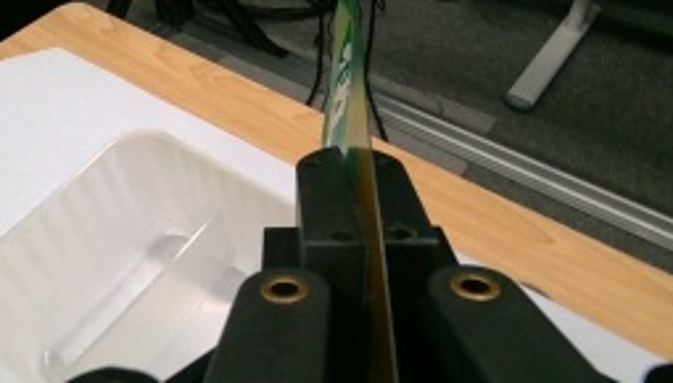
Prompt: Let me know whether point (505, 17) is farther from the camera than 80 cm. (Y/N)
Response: Y

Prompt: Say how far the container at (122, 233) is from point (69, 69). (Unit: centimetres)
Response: Around 22.6 cm

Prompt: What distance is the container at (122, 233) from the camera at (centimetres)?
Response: Around 36.1 cm

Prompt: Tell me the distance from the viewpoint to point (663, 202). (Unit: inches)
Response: Around 49.8 in

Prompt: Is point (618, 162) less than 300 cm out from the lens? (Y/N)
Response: Y

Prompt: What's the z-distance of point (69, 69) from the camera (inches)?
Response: Around 19.8 in

